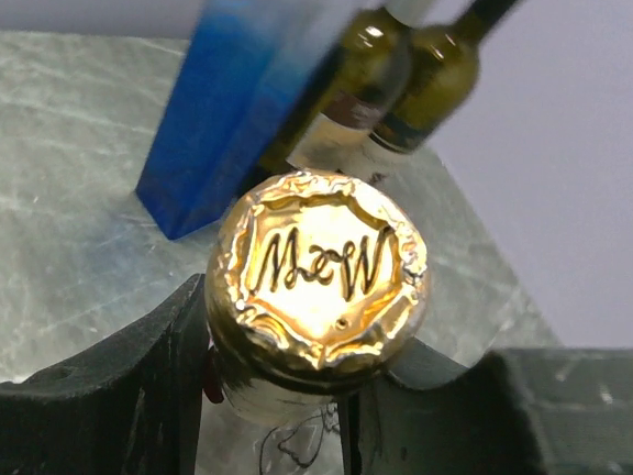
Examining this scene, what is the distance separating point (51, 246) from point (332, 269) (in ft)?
1.122

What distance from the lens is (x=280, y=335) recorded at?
68 mm

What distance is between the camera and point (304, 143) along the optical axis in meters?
0.375

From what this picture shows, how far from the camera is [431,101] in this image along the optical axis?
0.381 metres

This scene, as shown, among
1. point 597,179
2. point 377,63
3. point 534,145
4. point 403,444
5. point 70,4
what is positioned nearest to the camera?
point 403,444

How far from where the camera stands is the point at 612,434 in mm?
31

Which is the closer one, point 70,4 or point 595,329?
point 70,4

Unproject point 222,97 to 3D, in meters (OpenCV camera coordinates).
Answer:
(-0.058, -0.086, 0.288)

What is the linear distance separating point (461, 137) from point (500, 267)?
18.2cm

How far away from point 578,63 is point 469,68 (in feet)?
0.811

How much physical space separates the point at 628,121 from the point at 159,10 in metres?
0.517

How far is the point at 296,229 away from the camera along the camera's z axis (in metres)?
0.077

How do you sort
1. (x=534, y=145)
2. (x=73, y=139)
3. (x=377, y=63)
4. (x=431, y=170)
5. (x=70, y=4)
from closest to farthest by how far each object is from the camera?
(x=377, y=63) < (x=73, y=139) < (x=70, y=4) < (x=534, y=145) < (x=431, y=170)

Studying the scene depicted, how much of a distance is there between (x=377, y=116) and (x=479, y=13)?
0.101 metres

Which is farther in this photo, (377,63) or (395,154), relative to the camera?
(395,154)

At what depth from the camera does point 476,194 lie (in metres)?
0.653

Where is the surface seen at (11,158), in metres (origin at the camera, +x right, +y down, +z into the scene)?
(-0.244, -0.063, 0.366)

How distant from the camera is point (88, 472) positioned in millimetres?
60

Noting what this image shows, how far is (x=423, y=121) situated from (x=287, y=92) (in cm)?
14.3

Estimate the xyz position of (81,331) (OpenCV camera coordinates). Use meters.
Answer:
(-0.167, 0.067, 0.331)

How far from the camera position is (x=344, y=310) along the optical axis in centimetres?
7.1

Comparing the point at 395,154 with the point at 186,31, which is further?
the point at 186,31

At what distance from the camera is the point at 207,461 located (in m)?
0.329
